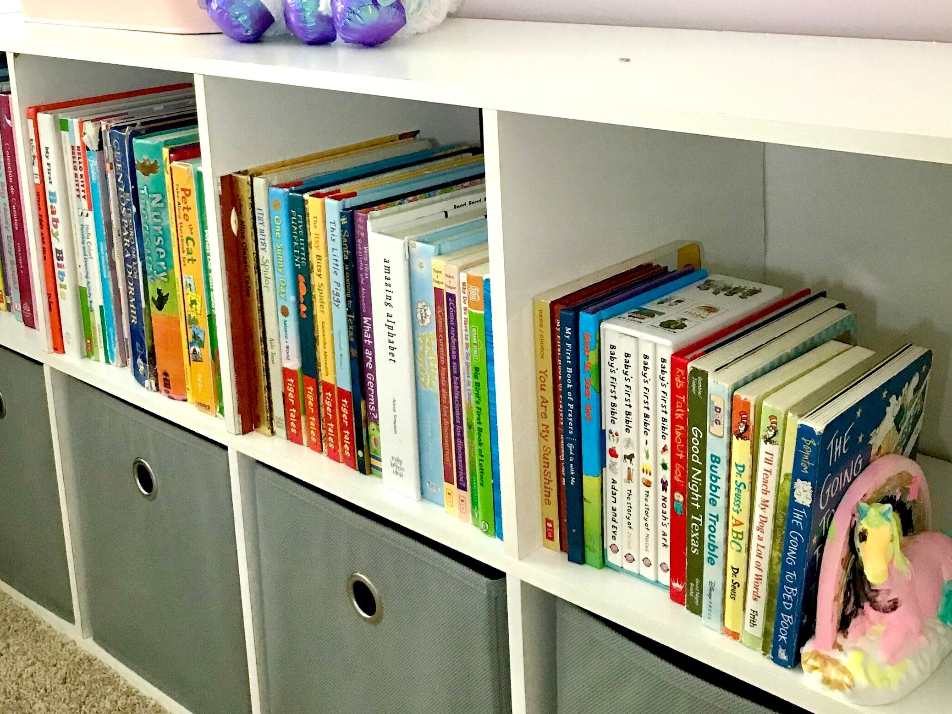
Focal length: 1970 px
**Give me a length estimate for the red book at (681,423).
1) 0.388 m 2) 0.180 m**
2) 0.180 m

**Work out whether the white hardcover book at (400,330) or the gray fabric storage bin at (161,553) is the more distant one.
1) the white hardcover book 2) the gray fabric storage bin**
2) the gray fabric storage bin

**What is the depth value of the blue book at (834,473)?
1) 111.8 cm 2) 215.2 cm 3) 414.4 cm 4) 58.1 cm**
1) 111.8 cm

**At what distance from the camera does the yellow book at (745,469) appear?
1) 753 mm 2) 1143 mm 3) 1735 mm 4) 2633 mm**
2) 1143 mm

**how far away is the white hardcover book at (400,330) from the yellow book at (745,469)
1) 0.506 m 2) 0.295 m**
2) 0.295 m

